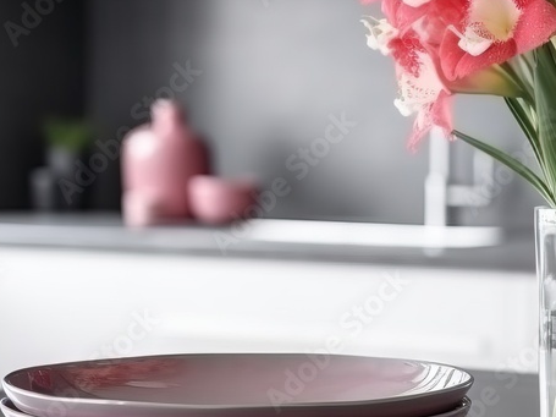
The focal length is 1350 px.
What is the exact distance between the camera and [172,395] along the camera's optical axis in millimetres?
1000

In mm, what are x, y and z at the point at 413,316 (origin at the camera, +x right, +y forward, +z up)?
(259, 2574, -206)

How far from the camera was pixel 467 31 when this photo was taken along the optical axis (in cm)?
79

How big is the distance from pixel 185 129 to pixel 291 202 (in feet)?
1.14

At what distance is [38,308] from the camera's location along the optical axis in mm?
3034

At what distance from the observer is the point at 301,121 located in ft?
11.6

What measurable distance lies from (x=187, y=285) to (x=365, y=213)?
2.43ft

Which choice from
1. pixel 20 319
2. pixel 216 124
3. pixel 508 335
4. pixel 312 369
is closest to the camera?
pixel 312 369

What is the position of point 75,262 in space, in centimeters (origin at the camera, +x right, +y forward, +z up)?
(-44, 300, -12)

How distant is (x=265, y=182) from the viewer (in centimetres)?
358

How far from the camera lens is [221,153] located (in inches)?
144

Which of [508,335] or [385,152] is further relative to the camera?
[385,152]

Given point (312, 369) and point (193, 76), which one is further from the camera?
point (193, 76)

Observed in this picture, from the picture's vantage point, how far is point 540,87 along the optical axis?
0.85 metres

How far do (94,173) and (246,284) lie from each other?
119 cm

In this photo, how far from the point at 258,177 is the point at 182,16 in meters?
0.50

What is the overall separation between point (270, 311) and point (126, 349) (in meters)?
0.36

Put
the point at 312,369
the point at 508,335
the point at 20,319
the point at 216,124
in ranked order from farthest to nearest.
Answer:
the point at 216,124
the point at 20,319
the point at 508,335
the point at 312,369

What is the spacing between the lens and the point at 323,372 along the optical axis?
1.02 meters

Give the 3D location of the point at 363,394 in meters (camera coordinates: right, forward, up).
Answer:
(0.06, 0.99, -0.14)

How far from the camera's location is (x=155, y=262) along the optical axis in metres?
2.89

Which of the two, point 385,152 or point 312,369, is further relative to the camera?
point 385,152

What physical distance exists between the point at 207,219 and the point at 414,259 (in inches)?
35.1
